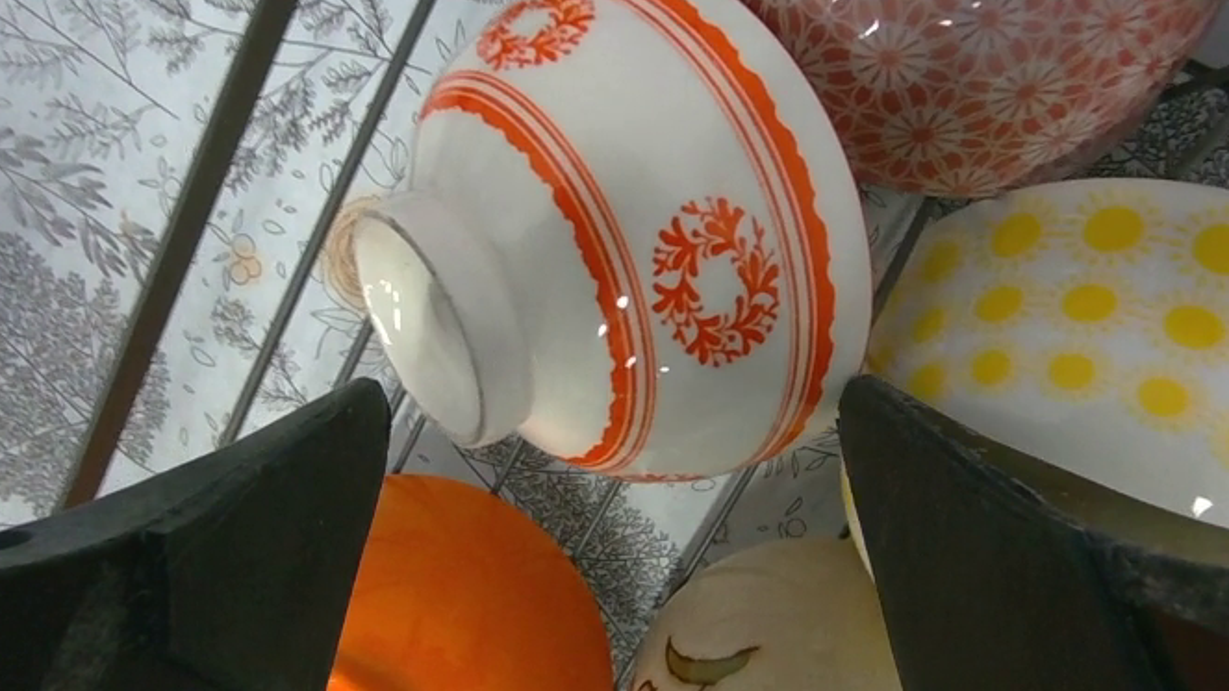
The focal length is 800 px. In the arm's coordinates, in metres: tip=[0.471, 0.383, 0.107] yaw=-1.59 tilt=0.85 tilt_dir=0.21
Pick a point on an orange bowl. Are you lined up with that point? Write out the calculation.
Orange bowl: pixel (475, 645)
Where the gripper would land if lowered vertically: (613, 390)
Error right in the picture ≈ -0.049 m
Error up in the picture ≈ -0.075 m
Picture right, in the arm's axes = (cos(yaw), sin(yaw)) = (cos(-1.59), sin(-1.59)) = (-0.019, -1.000)
Picture up, in the arm's axes = (-sin(yaw), cos(yaw)) = (1.000, -0.019)
Move = error right × picture right + error up × picture up = -0.049 × (-0.019, -1.000) + (-0.075) × (1.000, -0.019) = (-0.074, 0.050) m
New position = tip + move = (0.471, 0.383) + (-0.074, 0.050) = (0.397, 0.433) m
Length of the move = √((-0.074)² + 0.050²) = 0.089 m
Lined up (within 0.02 m)? 0.089 ≥ 0.02, so no
